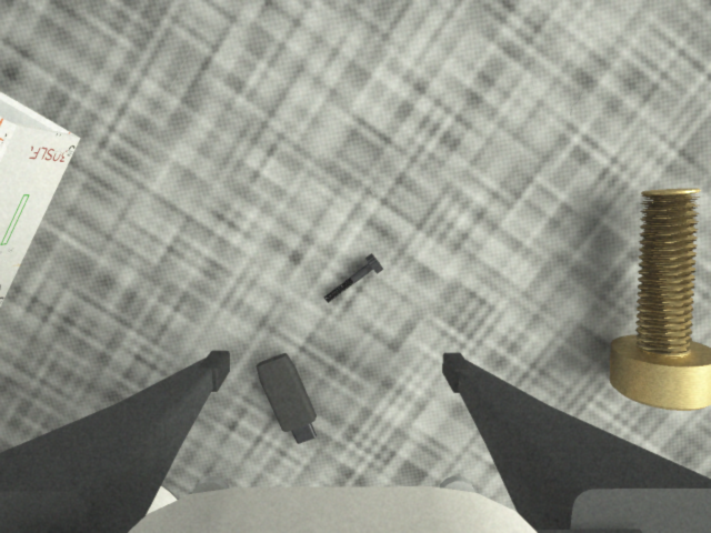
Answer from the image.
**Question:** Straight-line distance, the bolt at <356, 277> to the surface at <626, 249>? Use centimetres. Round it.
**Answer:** 10 cm

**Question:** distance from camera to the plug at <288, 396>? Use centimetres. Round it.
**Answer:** 16 cm

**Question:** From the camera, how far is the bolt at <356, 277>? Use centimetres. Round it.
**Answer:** 15 cm

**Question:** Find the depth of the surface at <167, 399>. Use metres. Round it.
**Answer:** 0.11 m

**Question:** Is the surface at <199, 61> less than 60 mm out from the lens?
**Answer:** no

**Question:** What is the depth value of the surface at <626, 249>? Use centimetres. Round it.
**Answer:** 16 cm

